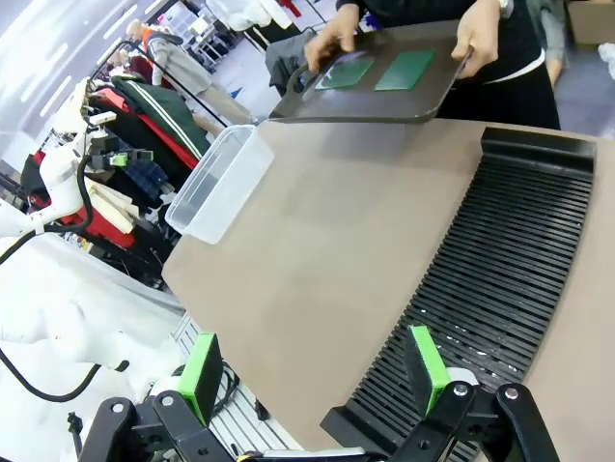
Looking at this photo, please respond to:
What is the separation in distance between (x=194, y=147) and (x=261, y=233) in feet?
4.246

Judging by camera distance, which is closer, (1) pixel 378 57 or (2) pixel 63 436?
(1) pixel 378 57

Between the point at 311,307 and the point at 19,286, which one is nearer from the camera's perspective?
the point at 311,307

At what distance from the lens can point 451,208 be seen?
1.621 ft

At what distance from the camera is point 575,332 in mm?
283

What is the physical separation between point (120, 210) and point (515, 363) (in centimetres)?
203.7

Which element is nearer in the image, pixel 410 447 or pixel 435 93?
pixel 410 447

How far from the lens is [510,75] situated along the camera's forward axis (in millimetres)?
557

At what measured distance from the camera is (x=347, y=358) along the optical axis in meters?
0.476

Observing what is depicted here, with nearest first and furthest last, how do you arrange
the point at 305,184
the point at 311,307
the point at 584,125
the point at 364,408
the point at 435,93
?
the point at 364,408 → the point at 435,93 → the point at 311,307 → the point at 305,184 → the point at 584,125

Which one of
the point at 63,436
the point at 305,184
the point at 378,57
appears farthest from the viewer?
the point at 63,436

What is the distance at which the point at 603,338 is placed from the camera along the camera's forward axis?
10.10 inches

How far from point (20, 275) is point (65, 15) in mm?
3987

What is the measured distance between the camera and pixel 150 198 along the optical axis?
191.2 centimetres

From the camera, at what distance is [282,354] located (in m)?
0.556

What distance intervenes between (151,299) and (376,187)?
6.847 feet

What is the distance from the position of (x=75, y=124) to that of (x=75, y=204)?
1107 mm

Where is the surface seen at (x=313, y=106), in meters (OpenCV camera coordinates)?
(0.012, -0.256, 0.687)

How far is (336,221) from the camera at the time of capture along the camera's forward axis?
0.643 metres

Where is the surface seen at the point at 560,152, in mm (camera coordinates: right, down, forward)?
(335, -107, 368)

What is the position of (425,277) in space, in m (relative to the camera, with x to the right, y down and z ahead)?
(0.157, 0.062, 0.444)

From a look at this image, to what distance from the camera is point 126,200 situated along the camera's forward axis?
1.861 meters

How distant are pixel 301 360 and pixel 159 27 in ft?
11.596
